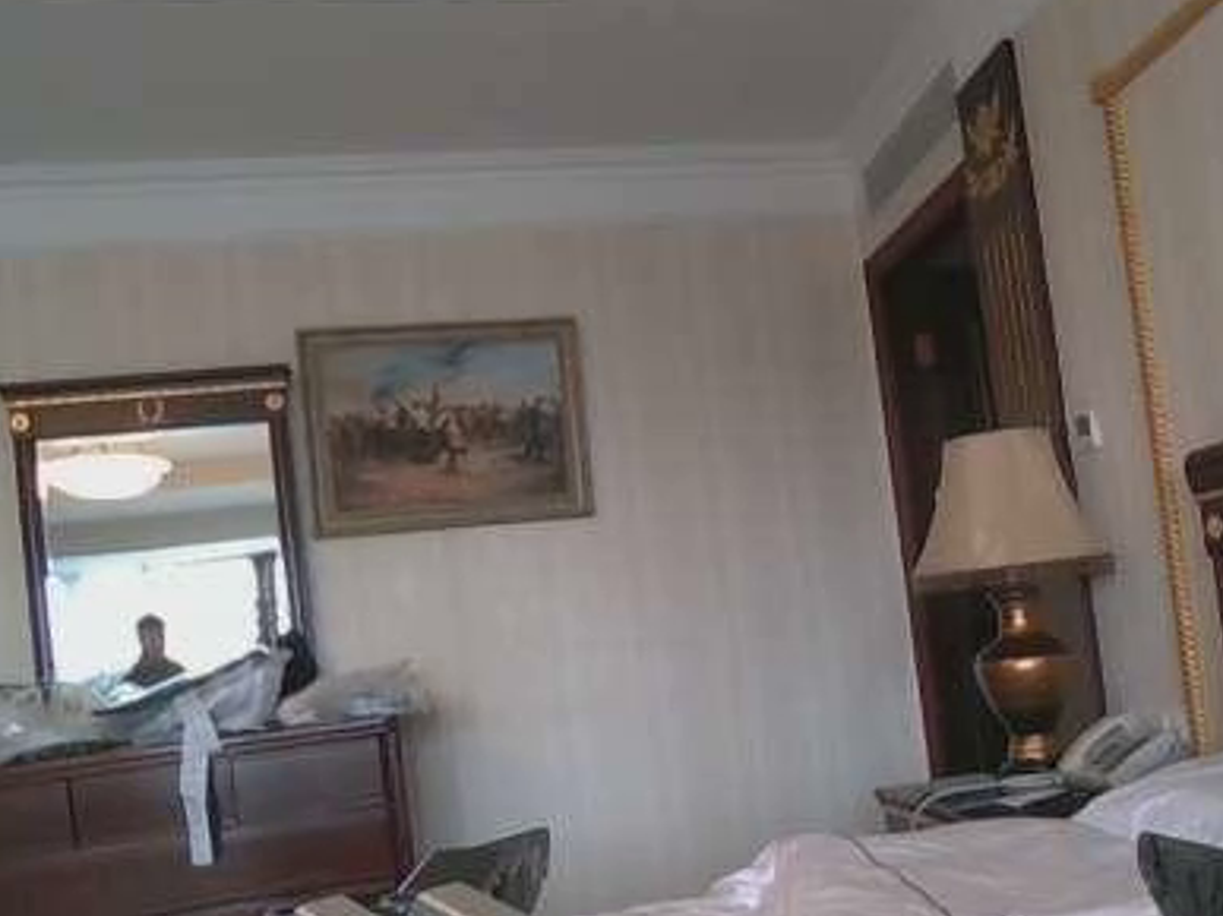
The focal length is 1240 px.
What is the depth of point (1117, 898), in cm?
124.9
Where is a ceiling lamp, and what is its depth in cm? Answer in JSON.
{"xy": [86, 475], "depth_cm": 336.9}
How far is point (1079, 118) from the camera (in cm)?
264.0
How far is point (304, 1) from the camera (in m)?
2.774
